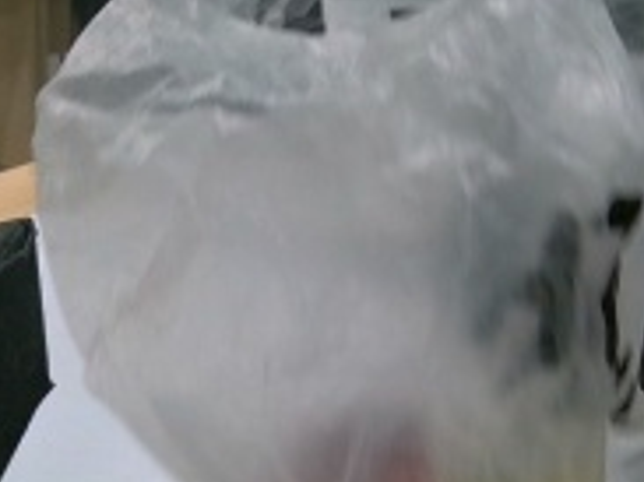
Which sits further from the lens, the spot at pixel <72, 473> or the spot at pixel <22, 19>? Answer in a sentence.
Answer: That's the spot at pixel <22, 19>.
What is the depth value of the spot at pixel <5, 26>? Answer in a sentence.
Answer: It's 1.76 meters away.
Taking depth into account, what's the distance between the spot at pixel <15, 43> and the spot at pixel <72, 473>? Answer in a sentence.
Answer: That's roughly 1.71 meters.
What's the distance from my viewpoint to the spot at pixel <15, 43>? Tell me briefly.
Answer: Somewhere near 1.80 meters.
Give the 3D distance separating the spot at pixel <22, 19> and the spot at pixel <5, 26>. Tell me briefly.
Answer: Roughly 0.05 meters in a straight line.
